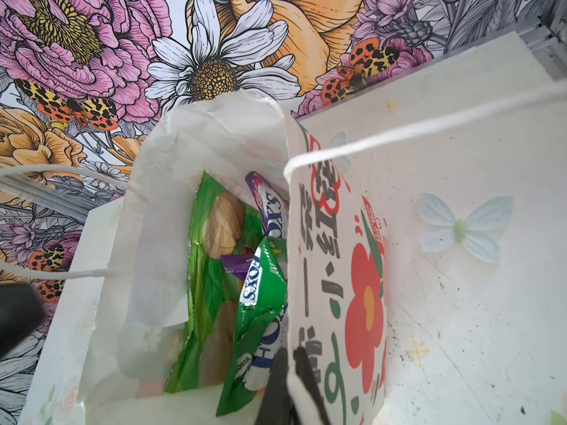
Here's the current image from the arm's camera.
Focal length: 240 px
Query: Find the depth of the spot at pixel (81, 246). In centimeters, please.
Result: ~71.7 cm
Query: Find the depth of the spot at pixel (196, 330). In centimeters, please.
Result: ~17.5 cm
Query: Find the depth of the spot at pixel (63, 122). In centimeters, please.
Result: ~53.8 cm
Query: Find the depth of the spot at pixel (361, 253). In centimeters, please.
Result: ~17.6 cm
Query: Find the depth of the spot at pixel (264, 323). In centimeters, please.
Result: ~17.2 cm
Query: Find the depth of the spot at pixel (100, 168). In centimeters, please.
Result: ~66.4 cm
